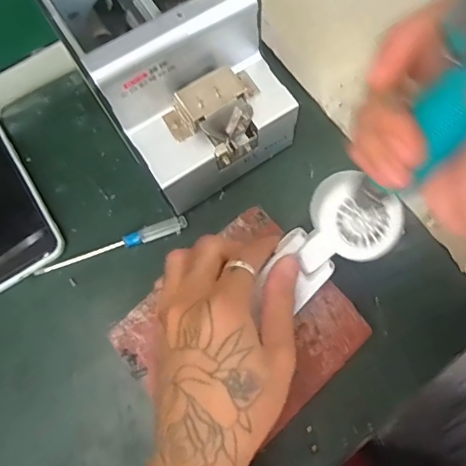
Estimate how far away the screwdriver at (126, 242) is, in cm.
40.5
